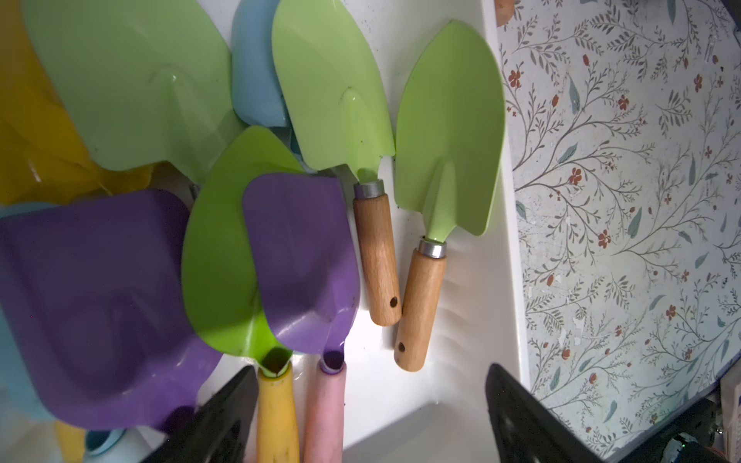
If a robot sorting these two by position mixed up its rule and ordered them right-to-left instead of left-to-right, which comes first, the green shovel near (451, 110) or the purple shovel near (294, 208)?
Answer: the green shovel
If the robot's rightward approach in the camera view was meant to end in line with the green shovel near (451, 110), which error did it make, overshot or stopped short?
Answer: stopped short
